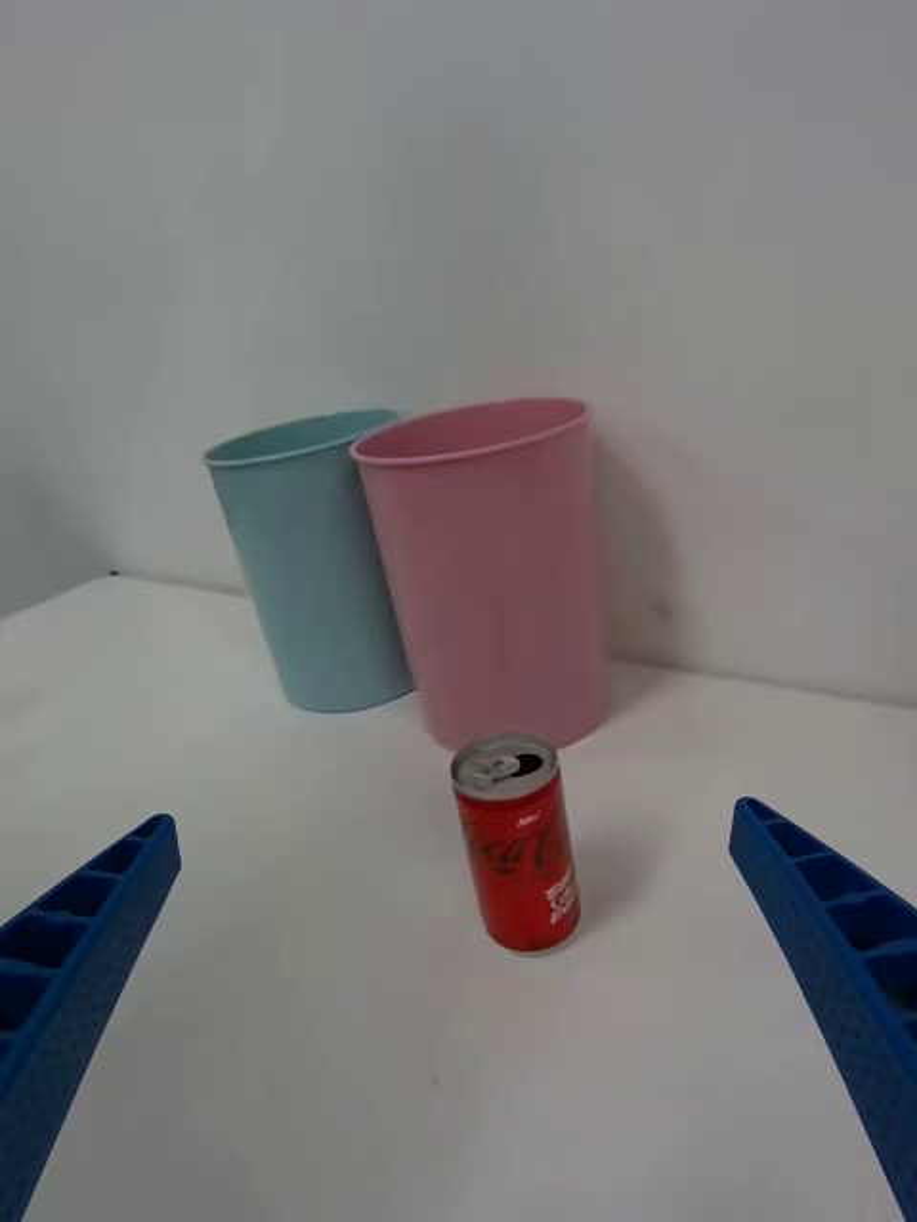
Give me the range from the camera to the pink bin near (488, 545).
(1) 46.9 cm (2) 67.6 cm
1

How about the can near (511, 804), does it exceed 10 cm across?
(1) No (2) Yes
1

In terms of depth, which comes first from the camera: the light blue bin near (297, 516) or the can near (511, 804)?
(1) the can (2) the light blue bin
1

